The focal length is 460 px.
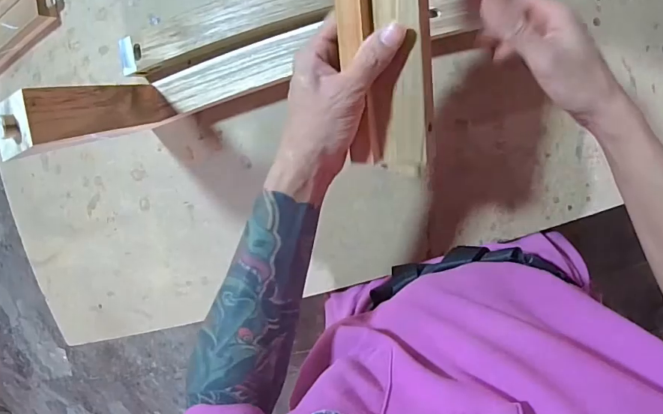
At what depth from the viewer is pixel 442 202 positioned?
0.517 metres

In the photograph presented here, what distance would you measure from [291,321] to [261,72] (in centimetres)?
26.4

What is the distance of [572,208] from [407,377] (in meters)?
0.334

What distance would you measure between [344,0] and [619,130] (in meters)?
0.216

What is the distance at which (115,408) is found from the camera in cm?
206.0

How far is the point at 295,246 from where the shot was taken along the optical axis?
0.344 metres

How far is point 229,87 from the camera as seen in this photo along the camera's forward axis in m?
0.482

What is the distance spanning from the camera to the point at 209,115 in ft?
1.775

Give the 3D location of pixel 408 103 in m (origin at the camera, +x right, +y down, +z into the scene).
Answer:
(0.053, -0.073, 0.316)

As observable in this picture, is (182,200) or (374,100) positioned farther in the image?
(182,200)

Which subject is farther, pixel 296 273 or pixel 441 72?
pixel 441 72

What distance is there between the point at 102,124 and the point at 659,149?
0.466 metres

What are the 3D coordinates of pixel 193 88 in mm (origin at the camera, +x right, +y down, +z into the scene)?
(-156, -127, 485)

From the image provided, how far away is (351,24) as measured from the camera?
29.8 cm

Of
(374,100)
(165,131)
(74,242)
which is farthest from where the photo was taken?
(74,242)

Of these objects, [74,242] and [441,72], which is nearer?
[441,72]

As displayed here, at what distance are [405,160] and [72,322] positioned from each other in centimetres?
64.0

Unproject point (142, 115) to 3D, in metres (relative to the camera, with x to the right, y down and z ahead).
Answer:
(-0.209, -0.094, 0.464)

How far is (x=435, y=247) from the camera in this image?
53.1 centimetres

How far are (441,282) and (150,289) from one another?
0.425 metres

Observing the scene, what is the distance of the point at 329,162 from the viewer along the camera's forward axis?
0.325 metres

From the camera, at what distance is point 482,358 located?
0.281 metres

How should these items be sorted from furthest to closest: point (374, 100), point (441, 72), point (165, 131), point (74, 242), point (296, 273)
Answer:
point (74, 242), point (165, 131), point (441, 72), point (296, 273), point (374, 100)
